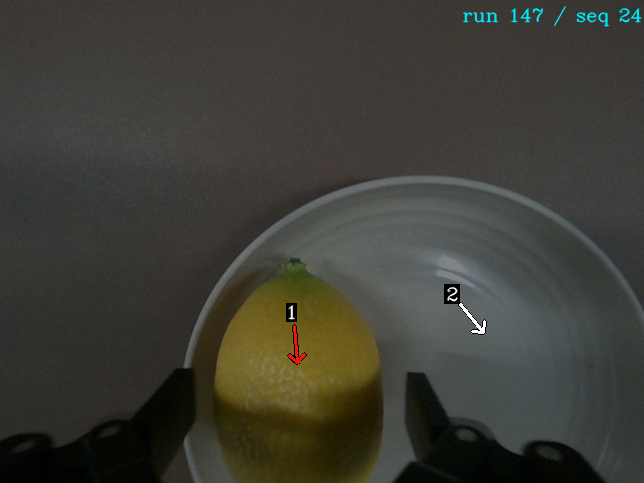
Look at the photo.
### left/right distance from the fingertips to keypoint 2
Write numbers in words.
Eight centimetres to the right

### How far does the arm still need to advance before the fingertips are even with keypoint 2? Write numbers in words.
One centimetre

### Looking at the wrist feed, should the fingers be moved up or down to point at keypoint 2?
Up

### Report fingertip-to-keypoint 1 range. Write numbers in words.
Five centimetres

